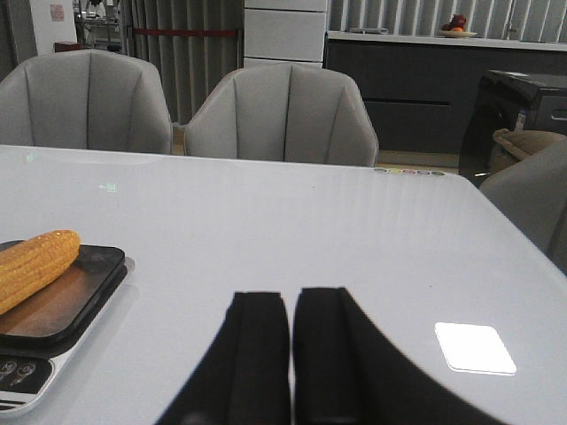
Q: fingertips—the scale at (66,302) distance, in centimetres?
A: 31.5
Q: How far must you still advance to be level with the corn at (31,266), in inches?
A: 8.7
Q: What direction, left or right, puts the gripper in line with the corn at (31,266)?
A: left
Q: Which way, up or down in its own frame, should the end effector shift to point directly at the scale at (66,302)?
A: down
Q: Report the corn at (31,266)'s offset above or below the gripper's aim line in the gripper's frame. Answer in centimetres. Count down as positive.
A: 10.6
